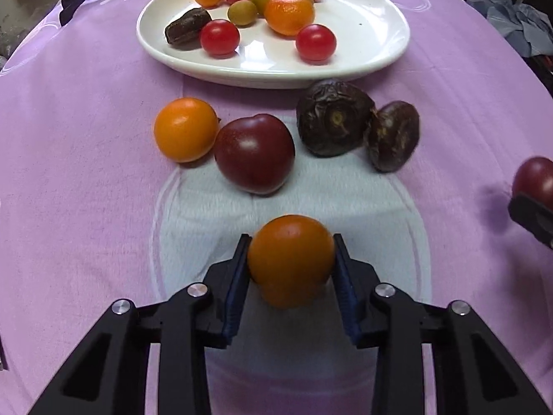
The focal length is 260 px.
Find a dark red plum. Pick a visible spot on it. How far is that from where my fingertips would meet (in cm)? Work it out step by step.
Where the fingertips would meet: at (289, 245), depth ≈ 13.1 cm
Dark red plum: at (255, 153), depth ≈ 11.8 cm
Ahead = object depth - fingertip depth = 11.8 - 13.1 = -1.3 cm
Right of the fingertips ≈ -1.6 cm
Down from the fingertips ≈ -4.6 cm
Straight-line distance = sqrt(ahead^2 + right^2 + down^2) = sqrt((-1.3)^2 + (-1.6)^2 + (-4.6)^2) = 5.0 cm
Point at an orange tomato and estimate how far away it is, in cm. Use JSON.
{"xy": [290, 259], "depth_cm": 9.6}
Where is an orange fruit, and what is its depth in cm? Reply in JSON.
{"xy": [185, 129], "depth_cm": 12.5}
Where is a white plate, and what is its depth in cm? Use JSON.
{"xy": [373, 32], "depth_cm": 22.2}
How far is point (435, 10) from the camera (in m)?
0.284
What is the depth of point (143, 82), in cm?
17.9
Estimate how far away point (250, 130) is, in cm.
12.1
